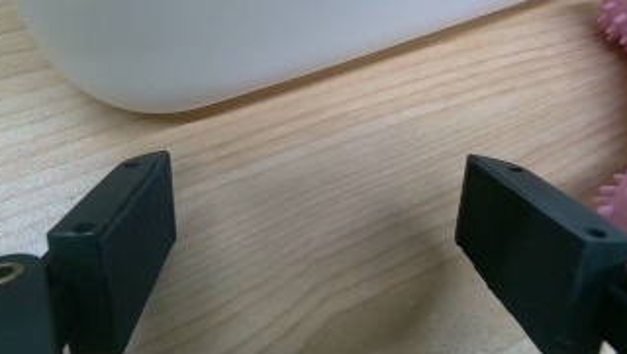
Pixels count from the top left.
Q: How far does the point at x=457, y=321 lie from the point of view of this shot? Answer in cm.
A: 10.5 centimeters
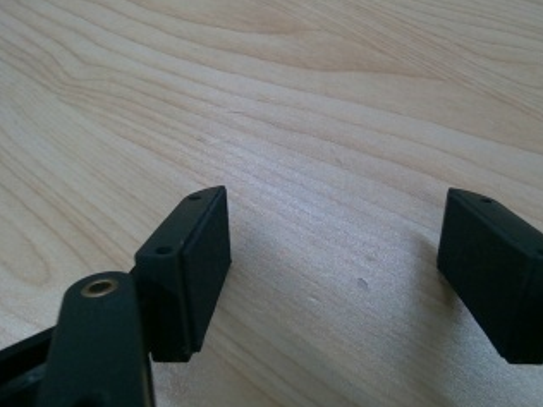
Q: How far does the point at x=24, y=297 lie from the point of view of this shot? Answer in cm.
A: 10.8 centimeters
